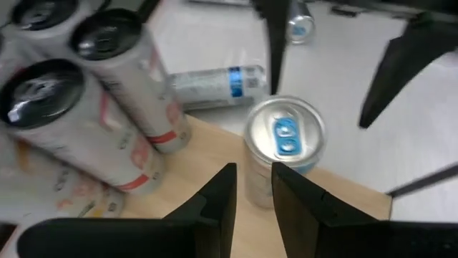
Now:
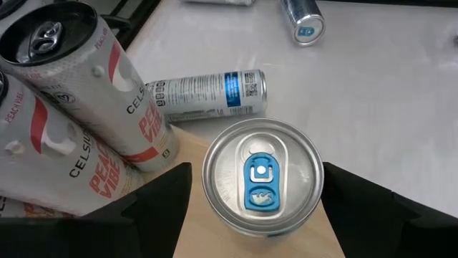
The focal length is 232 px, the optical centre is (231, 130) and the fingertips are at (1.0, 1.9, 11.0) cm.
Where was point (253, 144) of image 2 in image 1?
[276, 113]
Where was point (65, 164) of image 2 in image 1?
[115, 138]
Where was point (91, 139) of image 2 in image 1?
[129, 120]
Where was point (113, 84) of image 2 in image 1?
[150, 75]
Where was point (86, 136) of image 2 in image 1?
[126, 117]
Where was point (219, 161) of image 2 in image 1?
[254, 126]
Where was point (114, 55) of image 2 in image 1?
[153, 53]
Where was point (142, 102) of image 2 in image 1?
[168, 90]
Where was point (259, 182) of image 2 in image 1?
[285, 136]
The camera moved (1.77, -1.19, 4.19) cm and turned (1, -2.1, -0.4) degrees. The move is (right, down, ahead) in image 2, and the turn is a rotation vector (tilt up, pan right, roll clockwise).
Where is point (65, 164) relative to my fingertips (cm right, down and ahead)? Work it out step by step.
Match in image 1: (115, 138)
Lens distortion: small
With the camera's turn undone = (115, 138) rotated by (-1, 2.1, 0.4) degrees = (125, 141)
Parallax in x = 125 - 65 = 60 px
Pixels from centre = 125 - 231 = -106 px
Depth = (focal length * move right - pixels from centre * move ahead) / parallax = (232 * 1.77 - (-106) * 4.19) / 60 = (410.64 - (-444.14)) / 60 = 854.78 / 60 = 14.2 cm
Right of the camera = (x - centre x) * depth / focal length = (65 - 231) * 14.2 / 232 = -10.2 cm
Down from the camera = (y - centre y) * depth / focal length = (164 - 130) * 14.2 / 232 = 2.1 cm
From the fingertips = (right, down, depth) - fingertips = (-10.2, 2.1, 14.2) - (1.0, 1.9, 11.0) = (-11.2, 0.2, 3.2) cm
Between the fingers? no
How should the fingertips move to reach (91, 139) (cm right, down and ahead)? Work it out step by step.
Match in image 1: (129, 120)
Lens distortion: small
With the camera's turn undone = (129, 120) rotated by (-1, 2.1, 0.4) degrees = (139, 124)
Parallax in x = 139 - 91 = 48 px
Pixels from centre = 139 - 231 = -92 px
Depth = (focal length * move right - pixels from centre * move ahead) / parallax = (232 * 1.77 - (-92) * 4.19) / 48 = (410.64 - (-385.48)) / 48 = 796.12 / 48 = 16.6 cm
Right of the camera = (x - centre x) * depth / focal length = (91 - 231) * 16.6 / 232 = -10.0 cm
Down from the camera = (y - centre y) * depth / focal length = (139 - 130) * 16.6 / 232 = 0.6 cm
From the fingertips = (right, down, depth) - fingertips = (-10.0, 0.6, 16.6) - (1.0, 1.9, 11.0) = (-11.0, -1.3, 5.6) cm
Between the fingers? no
